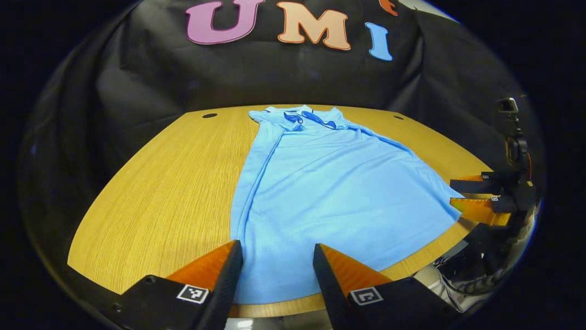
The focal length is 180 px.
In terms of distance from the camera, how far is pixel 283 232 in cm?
16.9

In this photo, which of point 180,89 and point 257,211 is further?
point 180,89

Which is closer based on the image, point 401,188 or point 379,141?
point 401,188

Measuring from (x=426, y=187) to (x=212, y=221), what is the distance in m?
0.33

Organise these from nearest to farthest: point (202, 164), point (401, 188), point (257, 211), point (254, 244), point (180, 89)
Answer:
point (254, 244) → point (257, 211) → point (401, 188) → point (202, 164) → point (180, 89)

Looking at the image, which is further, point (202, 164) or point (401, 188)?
point (202, 164)

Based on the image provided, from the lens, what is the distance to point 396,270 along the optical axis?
126 millimetres

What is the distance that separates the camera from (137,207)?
0.17 m

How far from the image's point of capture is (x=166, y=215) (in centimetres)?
16.9

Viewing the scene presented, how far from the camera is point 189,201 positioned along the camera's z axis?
0.20 m

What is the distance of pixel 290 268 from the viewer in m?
0.13

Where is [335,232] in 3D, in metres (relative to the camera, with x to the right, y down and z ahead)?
(0.046, 0.080, 0.171)

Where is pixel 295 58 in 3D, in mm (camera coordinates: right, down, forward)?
(20, -500, 606)

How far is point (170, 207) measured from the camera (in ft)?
0.60

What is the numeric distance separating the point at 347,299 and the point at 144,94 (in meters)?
0.86

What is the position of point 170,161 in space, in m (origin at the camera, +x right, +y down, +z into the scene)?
(-0.234, -0.012, 0.282)

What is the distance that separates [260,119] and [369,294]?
48.4 centimetres

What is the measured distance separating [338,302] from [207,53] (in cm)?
81.6

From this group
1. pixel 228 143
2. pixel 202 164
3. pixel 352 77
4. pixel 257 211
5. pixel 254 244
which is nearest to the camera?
pixel 254 244

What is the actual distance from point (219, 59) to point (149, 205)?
0.65 metres

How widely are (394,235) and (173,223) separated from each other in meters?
0.26

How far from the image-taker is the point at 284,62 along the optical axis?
61.1 cm

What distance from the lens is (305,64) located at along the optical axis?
631mm
